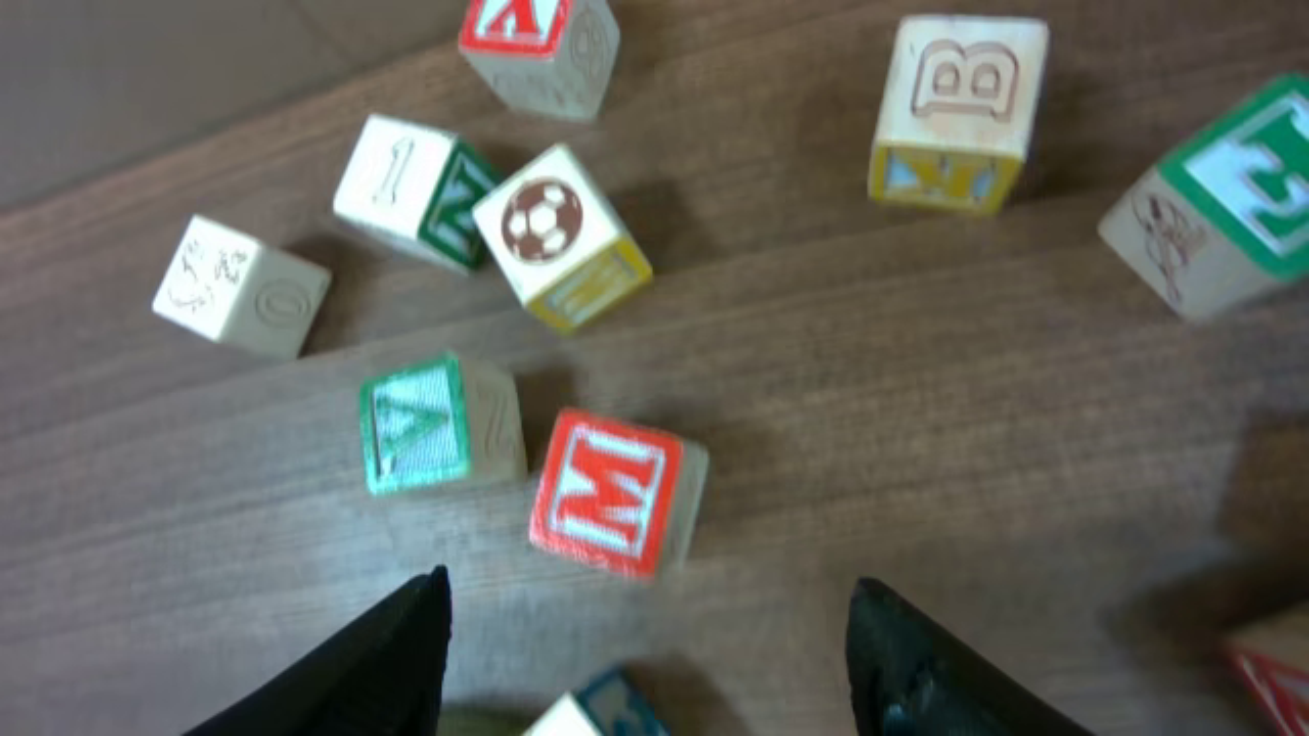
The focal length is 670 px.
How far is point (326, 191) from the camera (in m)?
0.221
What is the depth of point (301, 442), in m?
0.204
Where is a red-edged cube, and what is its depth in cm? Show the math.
Pixel: (624, 473)
Edge pixels: (601, 567), (637, 426)
Size in pixels = sqrt((637 - 601)^2 + (567 - 426)^2) = 146 px
True size ≈ 3.1 cm
Distance from the camera = focal length * true size / size in pixels = 670 * 3.1 / 146 = 14.2 cm
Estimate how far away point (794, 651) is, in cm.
15.5
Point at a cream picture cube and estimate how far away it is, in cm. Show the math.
Pixel: (242, 293)
Edge pixels: (220, 341), (262, 244)
Size in pixels = sqrt((262 - 220)^2 + (341 - 244)^2) = 106 px
True size ≈ 3.0 cm
Distance from the camera = focal length * true size / size in pixels = 670 * 3.0 / 106 = 19.0 cm
